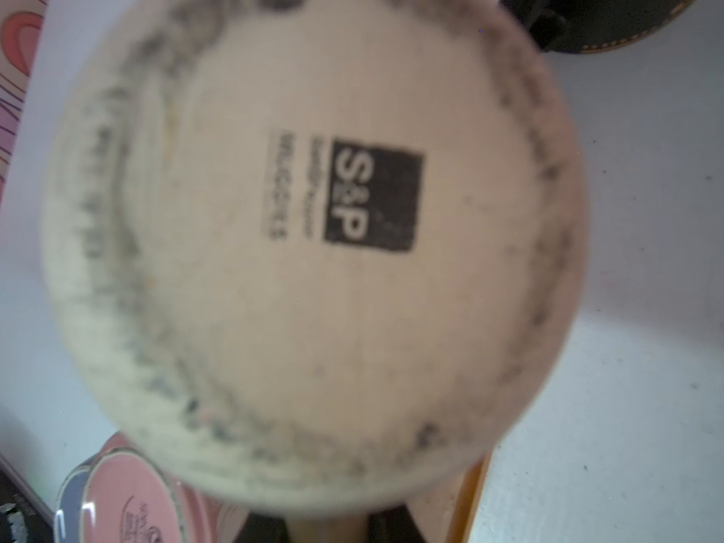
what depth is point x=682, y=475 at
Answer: The distance between the camera and point x=682, y=475 comes out to 17.6 centimeters.
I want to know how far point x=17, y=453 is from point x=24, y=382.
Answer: Point x=17, y=453 and point x=24, y=382 are 8.3 centimeters apart.
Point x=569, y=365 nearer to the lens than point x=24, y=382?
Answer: yes
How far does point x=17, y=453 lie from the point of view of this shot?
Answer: Looking through the camera, point x=17, y=453 is about 33.0 centimeters away.
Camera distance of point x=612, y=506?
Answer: The picture puts point x=612, y=506 at a depth of 18.2 centimeters.
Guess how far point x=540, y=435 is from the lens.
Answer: Point x=540, y=435 has a depth from the camera of 19.3 centimeters.
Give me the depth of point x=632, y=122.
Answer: Looking through the camera, point x=632, y=122 is about 19.4 centimeters away.
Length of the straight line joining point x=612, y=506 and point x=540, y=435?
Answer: The Euclidean distance from point x=612, y=506 to point x=540, y=435 measures 4.2 centimeters.
